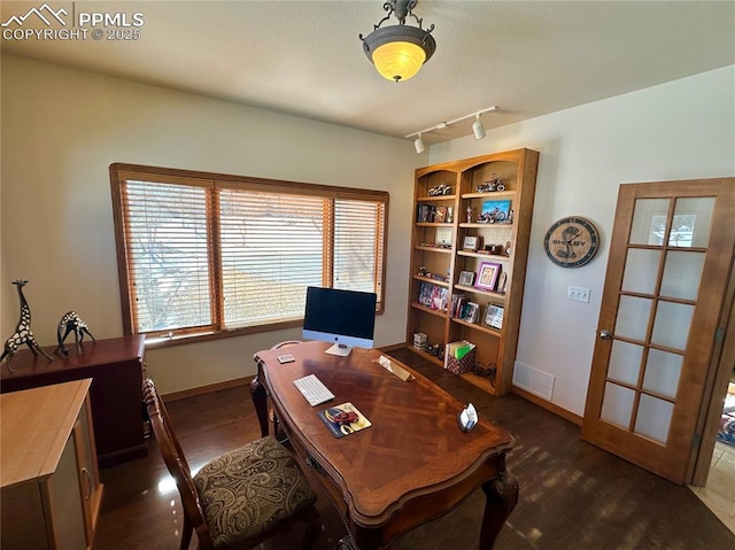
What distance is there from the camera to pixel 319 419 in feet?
4.61

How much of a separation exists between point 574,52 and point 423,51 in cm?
108

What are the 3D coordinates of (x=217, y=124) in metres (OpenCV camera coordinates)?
(-1.30, -1.31, 2.67)

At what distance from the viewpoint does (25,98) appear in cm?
206

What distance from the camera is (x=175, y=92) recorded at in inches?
97.8

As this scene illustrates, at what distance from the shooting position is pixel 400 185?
3.82 m

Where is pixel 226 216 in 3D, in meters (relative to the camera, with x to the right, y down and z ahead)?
(-1.29, -0.54, 2.81)

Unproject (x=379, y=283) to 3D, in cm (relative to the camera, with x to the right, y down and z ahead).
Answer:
(15, 10, 385)

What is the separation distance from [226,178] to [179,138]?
0.45 metres

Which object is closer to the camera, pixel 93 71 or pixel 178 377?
pixel 93 71

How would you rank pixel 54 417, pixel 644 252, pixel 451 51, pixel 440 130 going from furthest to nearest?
pixel 440 130 > pixel 644 252 > pixel 451 51 > pixel 54 417

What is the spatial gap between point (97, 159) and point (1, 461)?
2.10 m

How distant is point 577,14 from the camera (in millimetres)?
1468

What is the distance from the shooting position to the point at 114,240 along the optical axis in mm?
2400

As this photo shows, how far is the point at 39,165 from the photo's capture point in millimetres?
2145

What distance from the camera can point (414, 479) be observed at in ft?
3.59

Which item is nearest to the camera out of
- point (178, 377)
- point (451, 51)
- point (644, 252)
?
point (451, 51)

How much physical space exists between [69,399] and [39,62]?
7.47ft

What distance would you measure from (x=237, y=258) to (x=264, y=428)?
1556 millimetres

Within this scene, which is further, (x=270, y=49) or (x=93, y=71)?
(x=93, y=71)

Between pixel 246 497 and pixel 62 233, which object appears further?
pixel 62 233

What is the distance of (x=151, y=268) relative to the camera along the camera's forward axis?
101 inches

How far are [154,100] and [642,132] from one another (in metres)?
3.69
